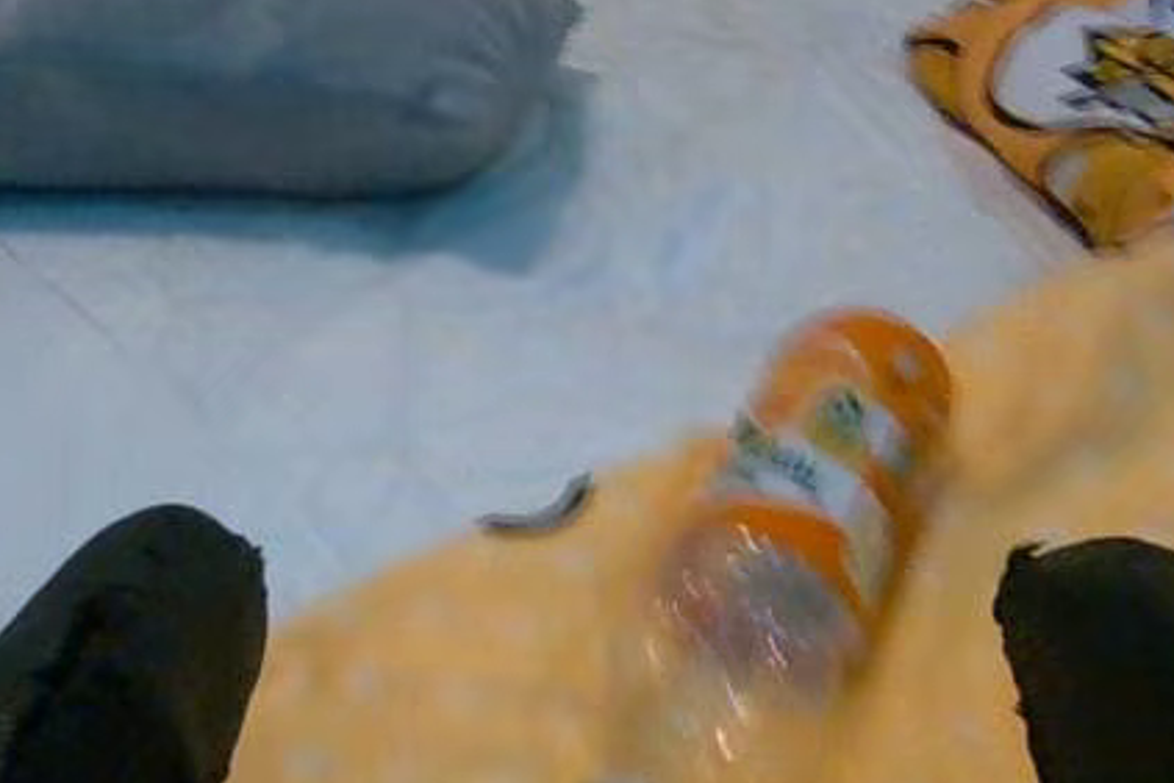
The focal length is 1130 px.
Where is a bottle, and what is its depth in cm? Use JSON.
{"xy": [745, 648], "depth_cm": 27.8}
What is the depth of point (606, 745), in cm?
28.0
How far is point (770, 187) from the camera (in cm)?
56.1
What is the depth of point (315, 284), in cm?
49.9
